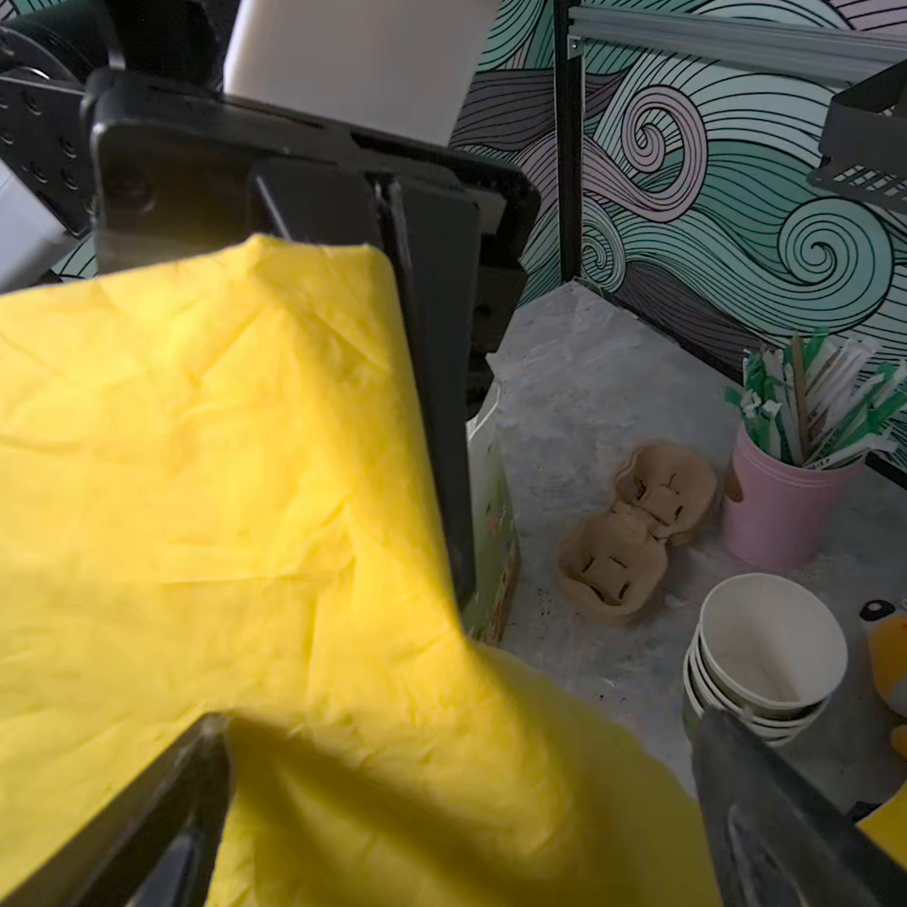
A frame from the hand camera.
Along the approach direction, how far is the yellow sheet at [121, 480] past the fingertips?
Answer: 10 millimetres ahead.
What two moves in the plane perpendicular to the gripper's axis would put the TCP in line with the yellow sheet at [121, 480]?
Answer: The gripper should go 51 millimetres left and 45 millimetres up.
